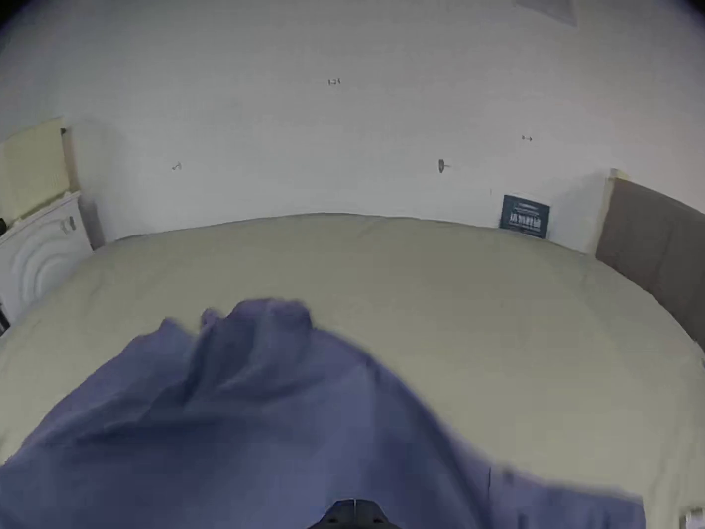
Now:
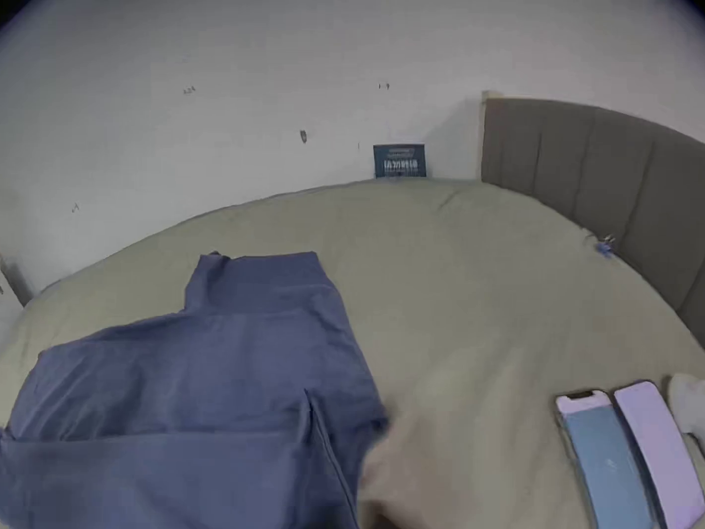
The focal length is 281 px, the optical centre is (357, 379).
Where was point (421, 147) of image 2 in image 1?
[547, 209]
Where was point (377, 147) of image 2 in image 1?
[507, 198]
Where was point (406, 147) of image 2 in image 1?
[534, 205]
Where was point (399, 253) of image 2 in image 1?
[571, 361]
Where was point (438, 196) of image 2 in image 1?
[575, 280]
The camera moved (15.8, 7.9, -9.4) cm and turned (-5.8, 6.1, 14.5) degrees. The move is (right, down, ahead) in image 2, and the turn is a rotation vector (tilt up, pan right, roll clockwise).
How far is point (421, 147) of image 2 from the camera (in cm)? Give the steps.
Same point in image 1: (547, 209)
Lens distortion: too large to triangulate
Depth by eye ~ 76.1 cm
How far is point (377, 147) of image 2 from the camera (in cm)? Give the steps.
Same point in image 1: (507, 198)
Lens distortion: too large to triangulate
Depth by eye ~ 75.9 cm
